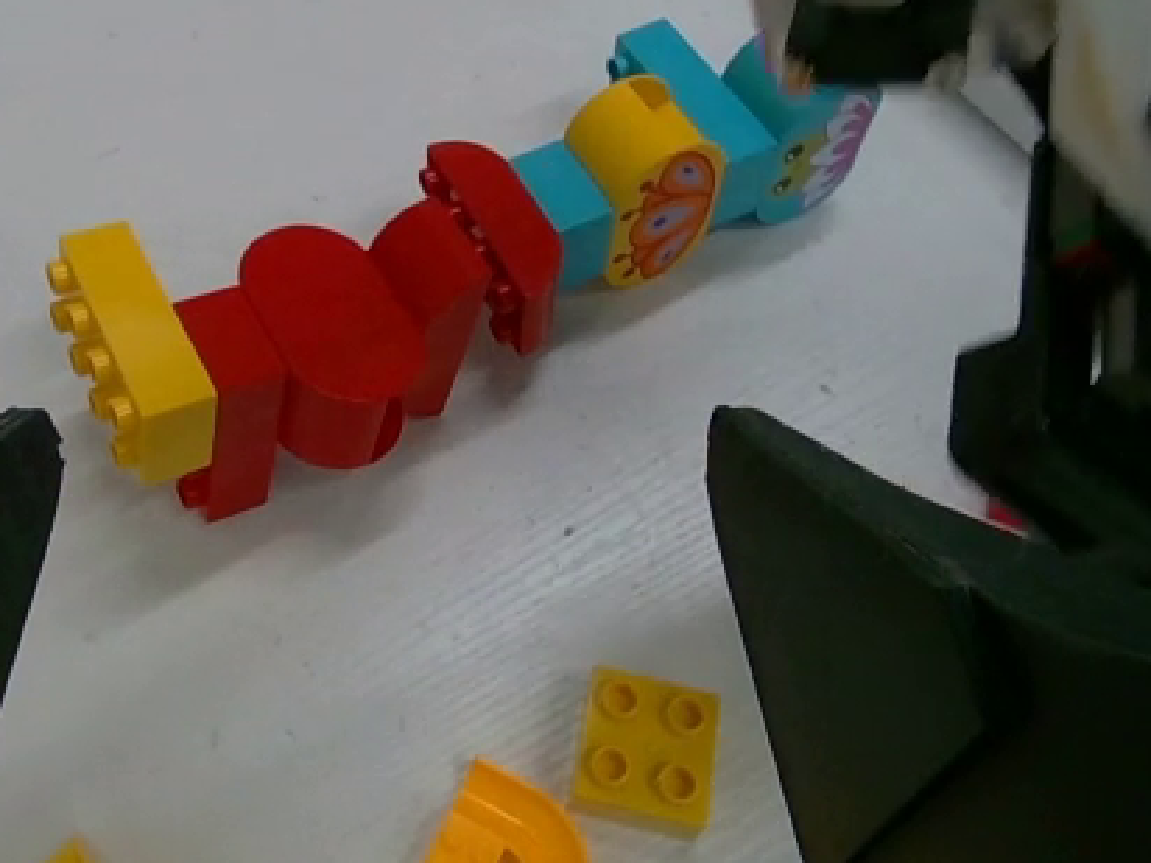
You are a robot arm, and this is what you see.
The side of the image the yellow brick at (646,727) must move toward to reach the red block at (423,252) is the left.
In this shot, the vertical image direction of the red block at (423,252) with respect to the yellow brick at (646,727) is up.
